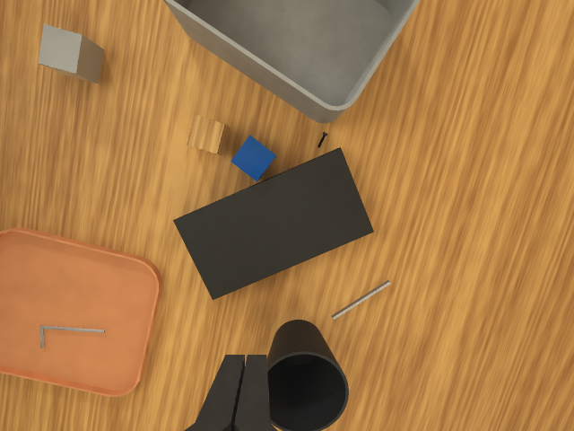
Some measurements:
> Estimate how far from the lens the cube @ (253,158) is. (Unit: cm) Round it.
32
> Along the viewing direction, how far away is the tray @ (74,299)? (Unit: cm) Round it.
37
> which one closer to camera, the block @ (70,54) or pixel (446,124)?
block @ (70,54)
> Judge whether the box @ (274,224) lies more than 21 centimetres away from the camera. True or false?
True
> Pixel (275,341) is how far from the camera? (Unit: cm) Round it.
35
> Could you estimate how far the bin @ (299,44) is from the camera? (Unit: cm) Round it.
34
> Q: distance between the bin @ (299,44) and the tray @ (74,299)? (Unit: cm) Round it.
40
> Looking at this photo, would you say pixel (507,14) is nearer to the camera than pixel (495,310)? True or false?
True
